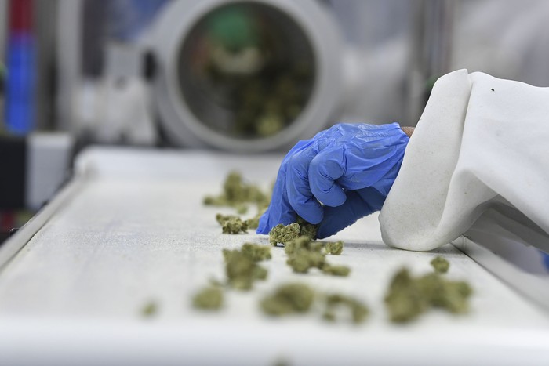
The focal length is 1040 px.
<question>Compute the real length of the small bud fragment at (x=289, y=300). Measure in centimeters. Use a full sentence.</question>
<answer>The span of the small bud fragment at (x=289, y=300) along its longest direction is 4cm.</answer>
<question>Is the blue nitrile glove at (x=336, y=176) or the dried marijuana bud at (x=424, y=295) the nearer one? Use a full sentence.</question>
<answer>In this photo, of the blue nitrile glove at (x=336, y=176) and the dried marijuana bud at (x=424, y=295), the one closer to the camera is the dried marijuana bud.</answer>
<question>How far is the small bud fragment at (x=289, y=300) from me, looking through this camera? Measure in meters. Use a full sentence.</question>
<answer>From where the picture was taken, the small bud fragment at (x=289, y=300) is about 0.68m away.</answer>
